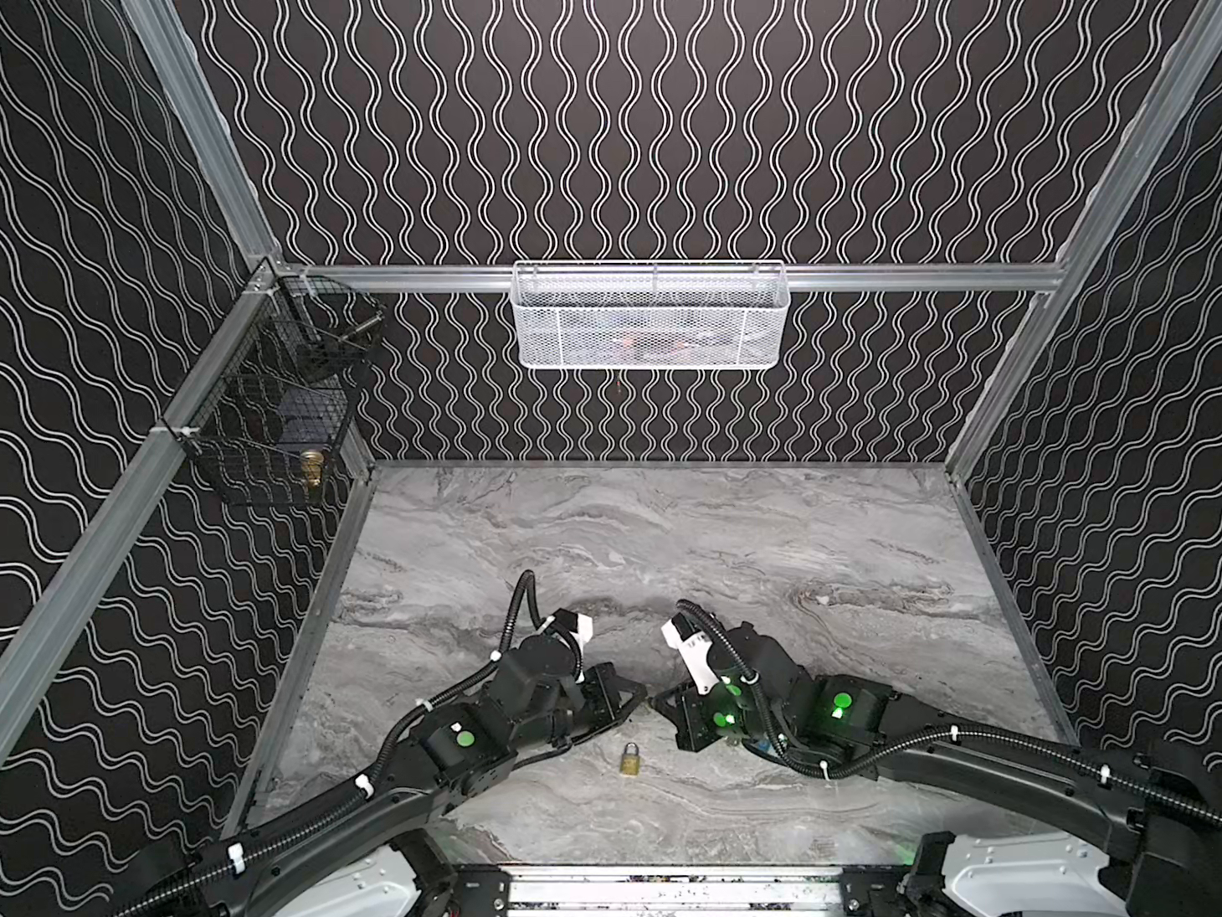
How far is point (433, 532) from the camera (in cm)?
113.2
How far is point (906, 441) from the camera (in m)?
1.225
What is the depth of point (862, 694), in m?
0.560
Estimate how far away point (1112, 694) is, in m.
0.857
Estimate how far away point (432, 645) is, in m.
0.978
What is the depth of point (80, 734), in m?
0.623
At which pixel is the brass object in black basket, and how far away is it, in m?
(311, 458), 0.824 m
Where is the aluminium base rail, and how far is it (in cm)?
(594, 909), 76.8 cm
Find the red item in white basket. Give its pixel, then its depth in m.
(630, 340), 0.973 m
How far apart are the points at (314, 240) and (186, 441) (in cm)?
37.9
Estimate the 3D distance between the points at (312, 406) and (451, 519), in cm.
30.6
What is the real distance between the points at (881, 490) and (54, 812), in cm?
123.4
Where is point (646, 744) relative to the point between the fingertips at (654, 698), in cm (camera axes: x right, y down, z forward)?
-0.7, 9.7, 11.7
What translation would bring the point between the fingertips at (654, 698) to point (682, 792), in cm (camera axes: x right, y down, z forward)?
4.1, 14.9, 8.0
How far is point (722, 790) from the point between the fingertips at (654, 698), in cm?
19.4
